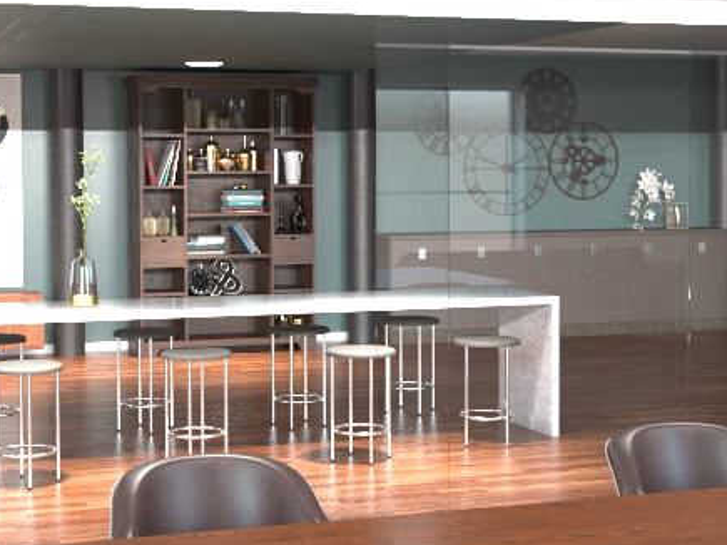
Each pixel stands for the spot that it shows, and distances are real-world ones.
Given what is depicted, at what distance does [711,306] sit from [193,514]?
3.20m

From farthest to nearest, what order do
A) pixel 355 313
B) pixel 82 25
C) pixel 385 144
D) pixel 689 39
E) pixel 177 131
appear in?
1. pixel 355 313
2. pixel 177 131
3. pixel 82 25
4. pixel 689 39
5. pixel 385 144

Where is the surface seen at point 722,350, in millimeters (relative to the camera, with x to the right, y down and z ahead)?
(1376, 296, 5732)

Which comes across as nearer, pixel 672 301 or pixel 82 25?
pixel 672 301

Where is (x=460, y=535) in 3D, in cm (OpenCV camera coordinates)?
(17, 46, 262)

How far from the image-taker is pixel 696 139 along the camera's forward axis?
222 inches

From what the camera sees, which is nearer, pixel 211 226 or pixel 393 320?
pixel 393 320

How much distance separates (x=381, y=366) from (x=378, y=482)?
0.41 metres

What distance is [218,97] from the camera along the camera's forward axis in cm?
1089

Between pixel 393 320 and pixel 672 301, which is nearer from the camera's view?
pixel 393 320

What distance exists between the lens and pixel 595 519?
2.74 meters

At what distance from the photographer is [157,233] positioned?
10.6 metres

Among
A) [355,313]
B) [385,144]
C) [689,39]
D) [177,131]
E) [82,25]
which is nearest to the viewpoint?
[385,144]

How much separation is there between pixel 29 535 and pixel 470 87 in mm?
2290

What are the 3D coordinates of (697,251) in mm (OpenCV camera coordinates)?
(1269, -81, 5664)

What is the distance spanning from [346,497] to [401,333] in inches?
42.5

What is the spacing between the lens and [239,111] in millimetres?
10726

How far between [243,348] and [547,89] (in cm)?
586

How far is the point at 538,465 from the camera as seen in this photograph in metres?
5.49

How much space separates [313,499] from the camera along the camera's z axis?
298 cm

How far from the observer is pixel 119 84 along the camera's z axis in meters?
10.7

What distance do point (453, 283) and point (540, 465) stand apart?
76 cm

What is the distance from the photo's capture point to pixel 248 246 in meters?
10.7
